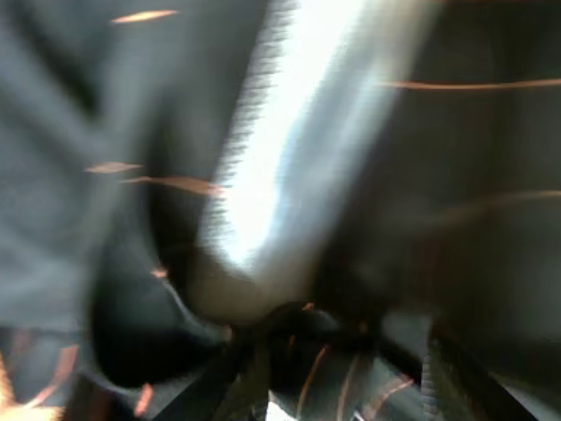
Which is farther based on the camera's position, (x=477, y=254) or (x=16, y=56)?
(x=16, y=56)

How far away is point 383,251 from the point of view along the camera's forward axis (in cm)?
11.6

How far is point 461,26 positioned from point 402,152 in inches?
1.23

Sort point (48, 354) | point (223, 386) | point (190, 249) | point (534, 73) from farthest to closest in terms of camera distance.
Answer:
point (48, 354)
point (190, 249)
point (534, 73)
point (223, 386)

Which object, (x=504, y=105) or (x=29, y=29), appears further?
(x=29, y=29)

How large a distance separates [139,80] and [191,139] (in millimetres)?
20

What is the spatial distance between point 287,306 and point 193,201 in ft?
0.12

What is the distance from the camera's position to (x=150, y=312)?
0.14 metres

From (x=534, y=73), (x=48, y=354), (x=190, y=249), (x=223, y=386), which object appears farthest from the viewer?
(x=48, y=354)

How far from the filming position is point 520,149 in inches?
4.00

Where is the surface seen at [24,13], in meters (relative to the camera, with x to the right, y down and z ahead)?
(-0.068, -0.053, 0.133)

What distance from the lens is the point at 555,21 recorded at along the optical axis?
9.4 cm

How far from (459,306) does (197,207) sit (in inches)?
2.79

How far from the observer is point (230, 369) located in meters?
0.08

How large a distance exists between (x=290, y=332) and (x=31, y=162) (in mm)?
86

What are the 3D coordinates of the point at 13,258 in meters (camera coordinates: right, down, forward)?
(-0.076, 0.014, 0.148)

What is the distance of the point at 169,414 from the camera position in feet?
0.21

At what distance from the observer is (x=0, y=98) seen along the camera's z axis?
138 mm

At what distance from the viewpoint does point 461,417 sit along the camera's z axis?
6.9 centimetres

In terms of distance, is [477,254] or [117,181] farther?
[117,181]

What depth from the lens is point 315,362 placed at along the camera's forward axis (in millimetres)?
114

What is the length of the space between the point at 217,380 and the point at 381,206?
5.9 cm

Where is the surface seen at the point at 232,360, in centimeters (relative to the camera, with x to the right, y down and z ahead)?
(-0.8, 2.5, 8.2)
